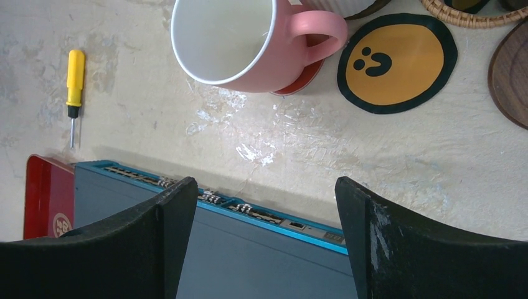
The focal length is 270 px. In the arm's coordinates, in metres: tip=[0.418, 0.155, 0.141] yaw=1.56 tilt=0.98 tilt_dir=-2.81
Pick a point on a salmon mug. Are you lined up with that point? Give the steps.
Salmon mug: at (243, 52)
Where the gripper would land if lowered straight down: (325, 169)
Offset right in the image: about -0.061 m
Offset up in the image: about 0.105 m
Image right, in the arm's axes = (cos(yaw), sin(yaw)) = (cos(1.56), sin(1.56)) = (0.011, 1.000)
Image up, in the arm's axes = (-sin(yaw), cos(yaw)) = (-1.000, 0.011)
Move = offset right * image right + offset up * image up = -0.061 * (0.011, 1.000) + 0.105 * (-1.000, 0.011) = (-0.106, -0.060) m
Goal = tip + move = (0.418, 0.155) + (-0.106, -0.060) = (0.312, 0.095) m
Length of the move = sqrt((-0.106)^2 + (-0.060)^2) = 0.122 m
Lined up (within 0.02 m)? 0.122 >= 0.02, so no
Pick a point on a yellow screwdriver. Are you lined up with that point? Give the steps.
Yellow screwdriver: at (76, 59)
Where the gripper would land if lowered straight down: (325, 169)
Offset right in the image: about -0.358 m
Offset up in the image: about 0.154 m
Image right, in the arm's axes = (cos(yaw), sin(yaw)) = (cos(1.56), sin(1.56)) = (0.011, 1.000)
Image up, in the arm's axes = (-sin(yaw), cos(yaw)) = (-1.000, 0.011)
Move = offset right * image right + offset up * image up = -0.358 * (0.011, 1.000) + 0.154 * (-1.000, 0.011) = (-0.158, -0.356) m
Goal = tip + move = (0.418, 0.155) + (-0.158, -0.356) = (0.260, -0.201) m
Length of the move = sqrt((-0.158)^2 + (-0.356)^2) = 0.389 m
Lined up (within 0.02 m)? 0.389 >= 0.02, so no
